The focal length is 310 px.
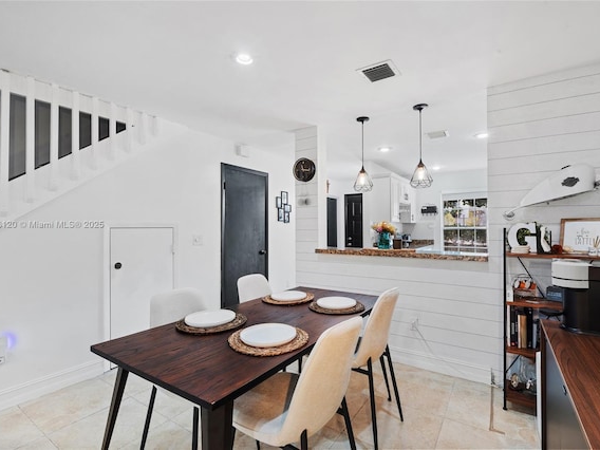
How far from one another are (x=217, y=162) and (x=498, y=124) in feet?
9.78

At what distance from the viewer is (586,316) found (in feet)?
4.86

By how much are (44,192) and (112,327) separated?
1.30 metres

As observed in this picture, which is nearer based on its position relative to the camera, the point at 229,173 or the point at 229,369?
the point at 229,369

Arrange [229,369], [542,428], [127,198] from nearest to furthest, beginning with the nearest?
[229,369]
[542,428]
[127,198]

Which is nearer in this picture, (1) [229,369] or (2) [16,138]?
(1) [229,369]

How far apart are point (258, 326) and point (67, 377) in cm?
206

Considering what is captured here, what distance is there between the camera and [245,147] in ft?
13.9

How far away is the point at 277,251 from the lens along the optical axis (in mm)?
4844

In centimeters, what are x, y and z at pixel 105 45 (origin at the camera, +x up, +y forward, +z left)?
(111, 196, 121)

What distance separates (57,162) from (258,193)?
2.38 metres

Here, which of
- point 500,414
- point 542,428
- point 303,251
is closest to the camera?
point 542,428

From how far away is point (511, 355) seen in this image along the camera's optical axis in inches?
95.0

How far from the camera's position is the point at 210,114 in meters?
3.13

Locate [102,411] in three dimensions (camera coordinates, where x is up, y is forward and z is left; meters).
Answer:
(-1.32, 2.24, 1.39)

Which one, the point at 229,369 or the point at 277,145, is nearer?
the point at 229,369

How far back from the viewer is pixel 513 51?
198 cm

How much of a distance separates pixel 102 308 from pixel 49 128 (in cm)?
158

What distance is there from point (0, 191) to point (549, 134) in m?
3.98

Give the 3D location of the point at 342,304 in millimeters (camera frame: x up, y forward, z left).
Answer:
(-537, 2100, -289)

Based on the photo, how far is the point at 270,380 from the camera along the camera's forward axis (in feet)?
5.48

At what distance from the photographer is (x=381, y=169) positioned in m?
5.74

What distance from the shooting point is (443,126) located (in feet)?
11.4
